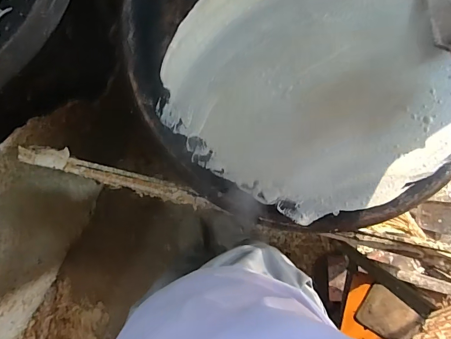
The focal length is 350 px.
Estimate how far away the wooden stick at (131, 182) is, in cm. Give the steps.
Edges: (17, 151), (219, 207)
Real span ≈ 38.0 cm
Span in the image = sqrt((219 - 17)^2 + (207 - 151)^2) = 210 px
Depth = focal length * real span / span in the image = 350 * 38.0 / 210 = 63.3 cm
